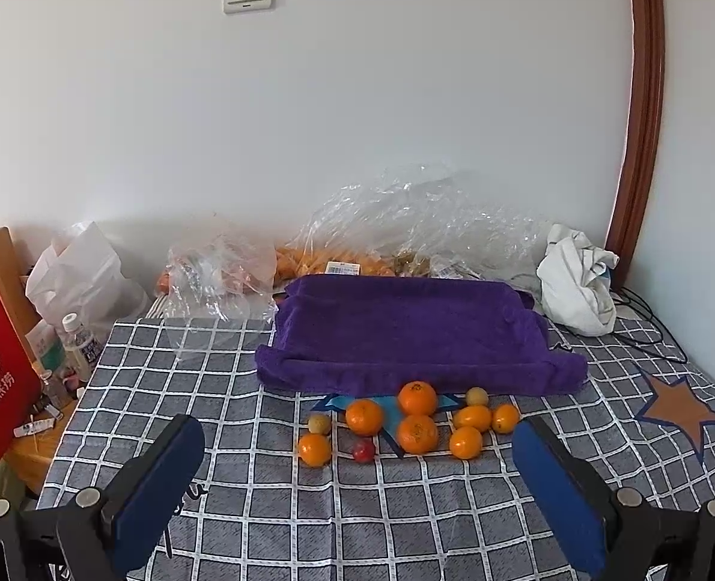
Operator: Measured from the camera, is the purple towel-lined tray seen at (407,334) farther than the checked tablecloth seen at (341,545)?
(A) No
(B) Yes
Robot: B
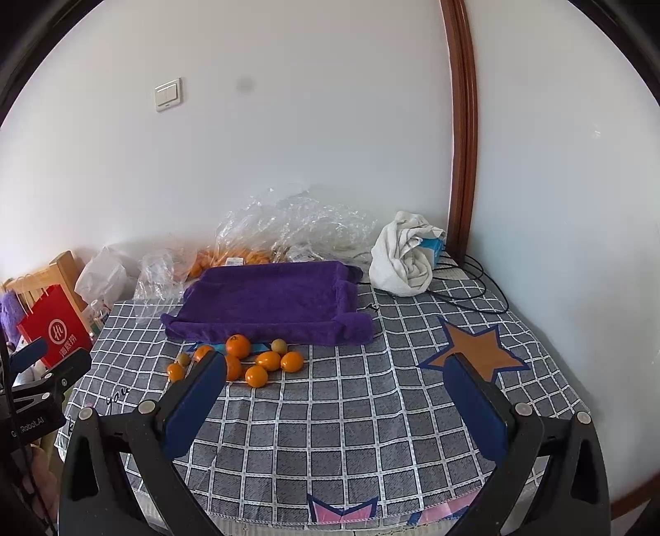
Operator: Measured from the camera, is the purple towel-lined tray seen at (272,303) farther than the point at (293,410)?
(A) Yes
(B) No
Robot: A
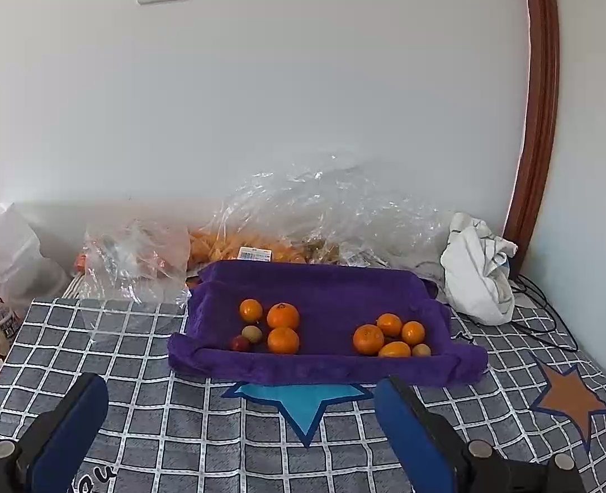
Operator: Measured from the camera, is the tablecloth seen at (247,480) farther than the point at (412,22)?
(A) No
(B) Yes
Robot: A
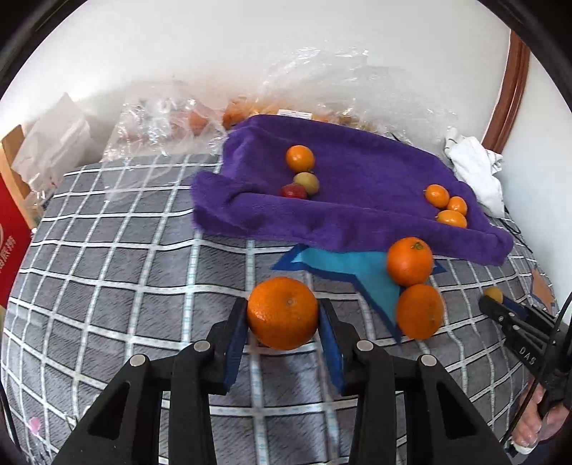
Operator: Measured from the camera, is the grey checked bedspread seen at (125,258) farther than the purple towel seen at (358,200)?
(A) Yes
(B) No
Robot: B
